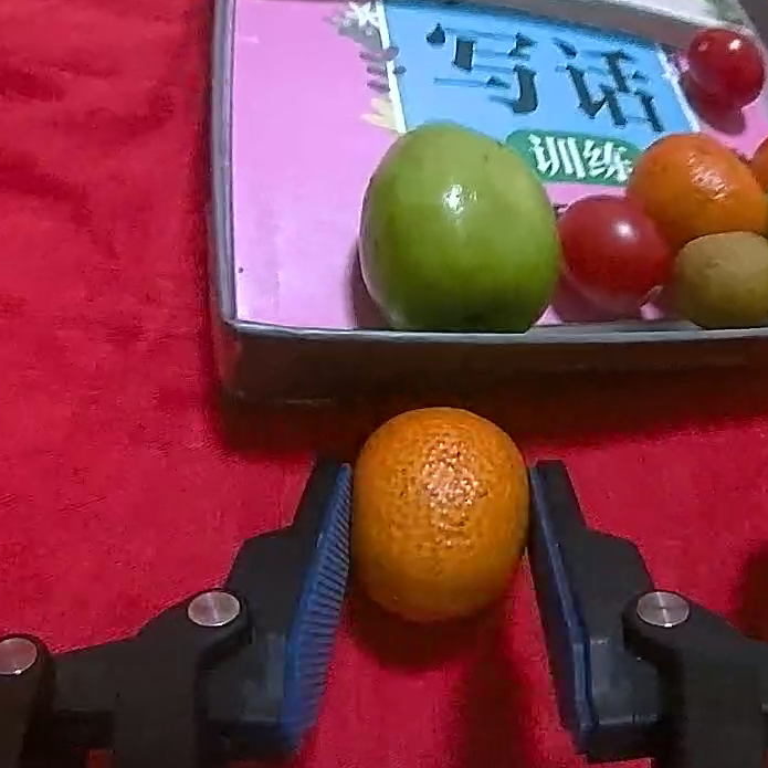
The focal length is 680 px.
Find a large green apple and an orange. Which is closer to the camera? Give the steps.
Large green apple: at (456, 231), depth ≈ 13.2 cm
Orange: at (441, 513), depth ≈ 10.6 cm
Depths: 10.6 < 13.2
Closer: orange
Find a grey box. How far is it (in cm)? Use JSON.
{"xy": [570, 339], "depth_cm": 13.6}
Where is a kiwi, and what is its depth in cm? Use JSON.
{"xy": [728, 276], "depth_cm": 15.3}
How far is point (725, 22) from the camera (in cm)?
25.8
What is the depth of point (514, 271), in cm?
13.6
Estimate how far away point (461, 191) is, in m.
0.135
